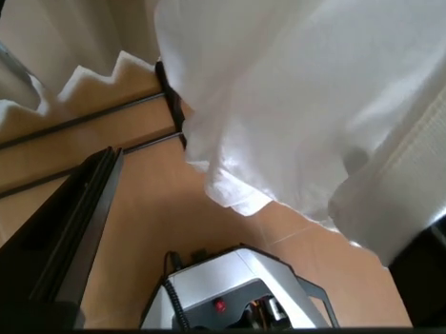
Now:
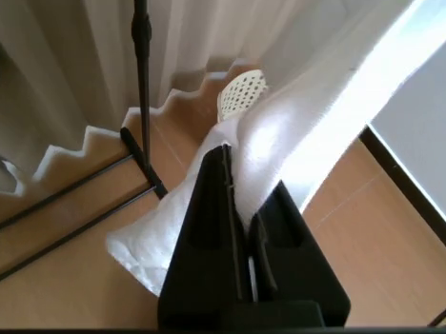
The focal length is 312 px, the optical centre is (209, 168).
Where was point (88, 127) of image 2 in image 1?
[121, 53]
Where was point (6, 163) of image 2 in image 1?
[31, 77]
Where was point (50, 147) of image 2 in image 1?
[79, 67]
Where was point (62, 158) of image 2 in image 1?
[90, 82]
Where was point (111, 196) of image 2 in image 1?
[134, 133]
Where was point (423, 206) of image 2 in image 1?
out of view
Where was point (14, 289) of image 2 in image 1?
[24, 206]
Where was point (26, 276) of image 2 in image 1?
[37, 196]
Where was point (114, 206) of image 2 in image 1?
[136, 144]
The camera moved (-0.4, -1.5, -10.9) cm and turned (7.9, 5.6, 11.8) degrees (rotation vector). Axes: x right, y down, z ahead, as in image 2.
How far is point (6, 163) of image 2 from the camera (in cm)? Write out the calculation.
In image 1: (31, 77)
Lens distortion: small
With the camera's turn undone = (31, 77) rotated by (-7.9, -5.6, -11.8) degrees = (-18, 160)
Shift in x = -18 − 6 = -24 px
Pixels from centre = -18 − 209 = -227 px
Depth = (focal length × move right − pixels from centre × move ahead) / shift = (312 × (-0.4) − (-227) × (-10.9)) / (-24) = (-124.8 − 2474.3) / (-24) = -2599.1 / (-24) = 108.3 cm
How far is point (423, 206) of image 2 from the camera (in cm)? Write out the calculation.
In image 1: out of view, so can't triangulate
Estimated depth ≈ 142.2 cm
